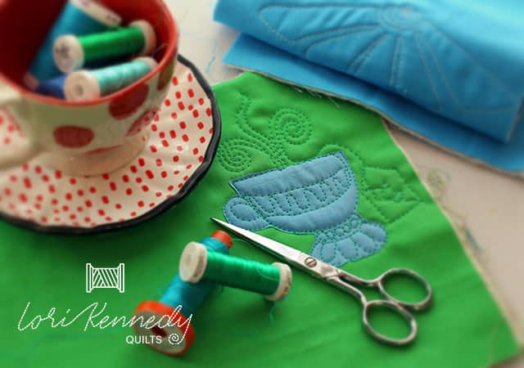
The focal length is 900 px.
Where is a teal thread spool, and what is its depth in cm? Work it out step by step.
Position in the image: (174, 301)
Edges: (151, 347), (225, 232)
Size in the image = √((225 - 151)² + (347 - 232)²) = 137 px
Real size ≈ 5.3 cm
Depth = focal length · real size / size in the image = 900 · 5.3 / 137 = 34.8 cm
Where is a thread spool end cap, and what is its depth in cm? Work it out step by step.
Position in the image: (164, 328)
Edges: (137, 308), (190, 346)
Size in the image = √((190 - 137)² + (346 - 308)²) = 65 px
Real size ≈ 2.5 cm
Depth = focal length · real size / size in the image = 900 · 2.5 / 65 = 34.6 cm
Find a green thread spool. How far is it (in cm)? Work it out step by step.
Position in the image: (235, 271)
Edges: (180, 259), (291, 284)
Size in the image = √((291 - 180)² + (284 - 259)²) = 114 px
Real size ≈ 4.5 cm
Depth = focal length · real size / size in the image = 900 · 4.5 / 114 = 35.5 cm
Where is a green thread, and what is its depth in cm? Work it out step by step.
Position in the image: (241, 273)
Edges: (207, 265), (279, 282)
Size in the image = √((279 - 207)² + (282 - 265)²) = 74 px
Real size ≈ 2.9 cm
Depth = focal length · real size / size in the image = 900 · 2.9 / 74 = 35.3 cm
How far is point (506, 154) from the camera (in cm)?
41.9
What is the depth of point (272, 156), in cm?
41.6
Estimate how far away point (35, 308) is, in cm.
36.4
